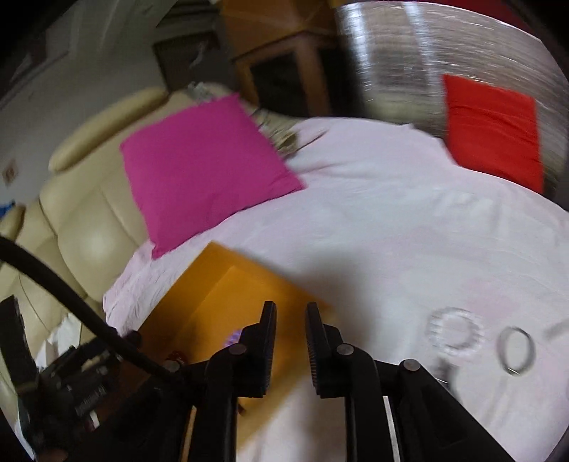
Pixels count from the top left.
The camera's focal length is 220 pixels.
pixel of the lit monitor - not in this picture
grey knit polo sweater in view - no
